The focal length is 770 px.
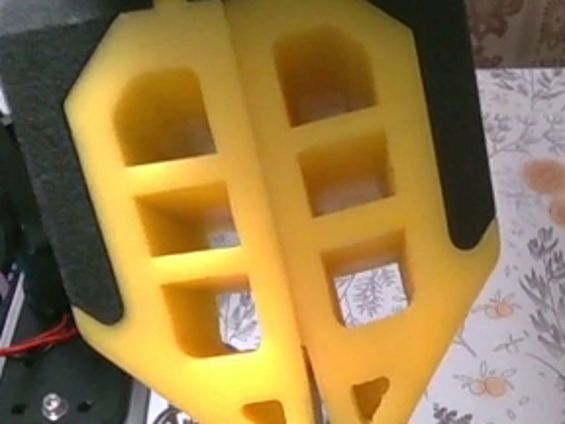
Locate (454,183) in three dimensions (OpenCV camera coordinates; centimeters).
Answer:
(2.0, -0.3, 8.6)

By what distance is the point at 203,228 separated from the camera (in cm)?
9.7

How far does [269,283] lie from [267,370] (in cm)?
1.1

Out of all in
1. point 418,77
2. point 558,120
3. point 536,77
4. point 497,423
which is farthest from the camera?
point 536,77

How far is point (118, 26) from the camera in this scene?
3.36 inches

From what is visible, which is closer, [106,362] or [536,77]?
[106,362]

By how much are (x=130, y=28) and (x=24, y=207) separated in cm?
31.3

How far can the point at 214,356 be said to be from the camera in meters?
0.09

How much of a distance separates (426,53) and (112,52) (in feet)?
0.11

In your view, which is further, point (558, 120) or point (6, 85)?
point (558, 120)

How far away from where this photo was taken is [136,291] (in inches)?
3.56

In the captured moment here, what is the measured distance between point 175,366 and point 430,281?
32mm

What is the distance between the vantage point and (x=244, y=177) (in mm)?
87

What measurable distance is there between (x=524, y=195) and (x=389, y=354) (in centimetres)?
47.9

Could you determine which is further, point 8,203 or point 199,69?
point 8,203

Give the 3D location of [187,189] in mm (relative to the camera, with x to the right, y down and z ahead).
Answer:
(-11, -2, 88)

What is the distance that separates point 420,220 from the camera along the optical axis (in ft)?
0.29

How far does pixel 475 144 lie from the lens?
8.5 cm

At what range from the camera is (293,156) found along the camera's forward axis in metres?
0.09

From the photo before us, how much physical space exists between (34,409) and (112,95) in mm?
373

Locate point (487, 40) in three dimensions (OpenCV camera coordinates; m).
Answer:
(0.197, -0.164, 0.726)

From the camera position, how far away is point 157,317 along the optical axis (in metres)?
0.09

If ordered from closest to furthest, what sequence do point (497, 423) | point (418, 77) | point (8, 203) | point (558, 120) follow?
point (418, 77), point (8, 203), point (497, 423), point (558, 120)
